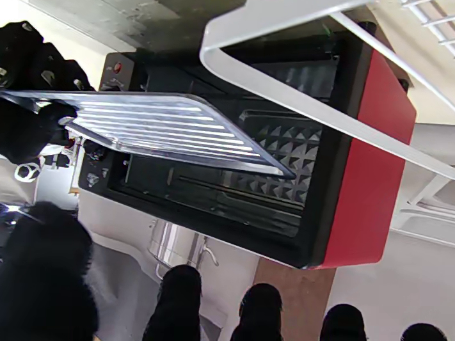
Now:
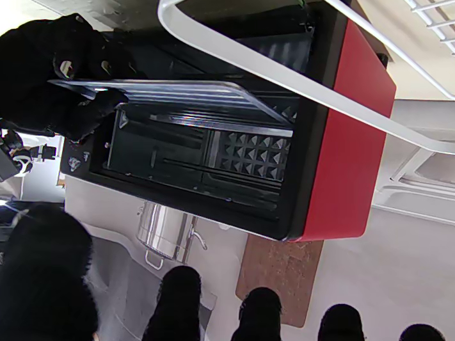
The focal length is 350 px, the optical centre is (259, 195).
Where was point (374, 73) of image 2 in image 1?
[396, 101]
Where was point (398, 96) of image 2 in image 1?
[417, 121]
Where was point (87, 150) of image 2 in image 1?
[106, 167]
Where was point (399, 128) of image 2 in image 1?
[419, 155]
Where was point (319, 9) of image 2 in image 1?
[344, 38]
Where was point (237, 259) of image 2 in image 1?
[249, 277]
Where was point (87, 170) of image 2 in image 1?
[105, 186]
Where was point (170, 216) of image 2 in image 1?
[182, 231]
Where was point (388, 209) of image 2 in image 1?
[405, 233]
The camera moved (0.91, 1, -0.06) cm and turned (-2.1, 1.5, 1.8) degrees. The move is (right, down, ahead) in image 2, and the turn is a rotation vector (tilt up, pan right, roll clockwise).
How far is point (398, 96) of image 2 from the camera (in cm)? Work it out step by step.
Same point in image 1: (417, 121)
Lens distortion: small
With the camera's turn undone = (417, 121) rotated by (2.1, -1.5, -1.8) degrees = (405, 104)
Parallax in y = 104 - 96 = 8 px, too small to triangulate
Depth by eye ≈ 49.2 cm
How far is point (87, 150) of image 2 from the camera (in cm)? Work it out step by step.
Same point in image 1: (106, 167)
Lens distortion: small
With the camera's turn undone = (106, 167) rotated by (2.1, -1.5, -1.8) degrees = (93, 159)
Parallax in y = 159 - 150 = 9 px, too small to triangulate
Depth by eye ≈ 38.6 cm
